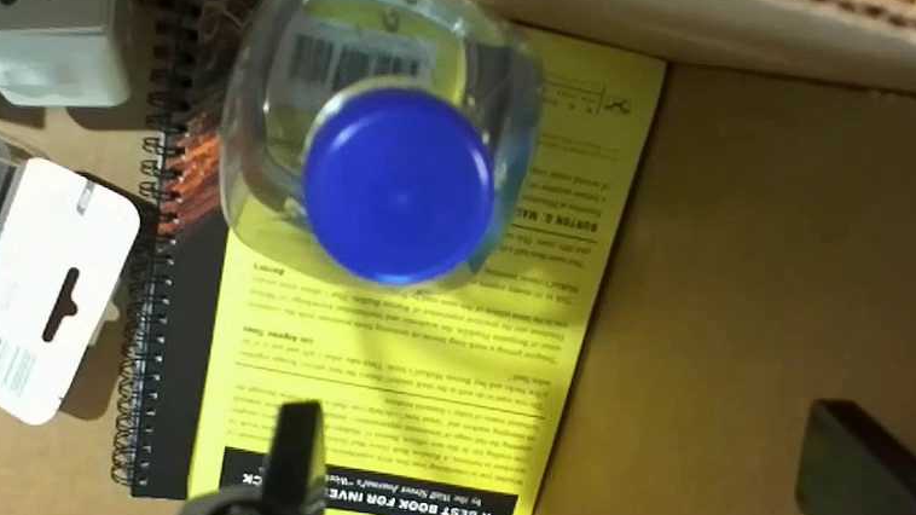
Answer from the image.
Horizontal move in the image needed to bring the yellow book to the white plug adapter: left.
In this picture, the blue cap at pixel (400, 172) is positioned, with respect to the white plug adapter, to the right.
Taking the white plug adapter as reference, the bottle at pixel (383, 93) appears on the right side in the photo.
